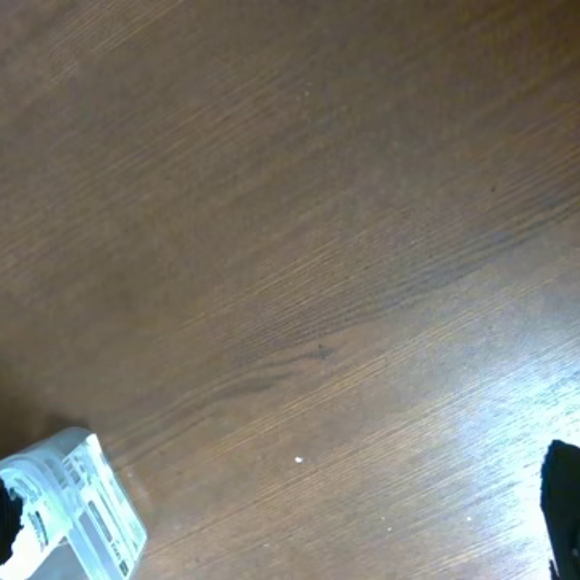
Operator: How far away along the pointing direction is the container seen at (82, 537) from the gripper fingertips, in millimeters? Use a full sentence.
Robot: The container seen at (82, 537) lies ahead of the gripper tips, along the gripper axis, by 154 mm.
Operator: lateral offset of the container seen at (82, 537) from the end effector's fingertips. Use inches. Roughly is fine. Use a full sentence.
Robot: The lateral offset of the container seen at (82, 537) from the gripper fingertips is 4 in to the left.
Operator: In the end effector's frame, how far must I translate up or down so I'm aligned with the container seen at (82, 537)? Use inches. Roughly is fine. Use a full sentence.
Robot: The gripper's vertical error to the container seen at (82, 537), expressed in its own frame, is 8 in down.
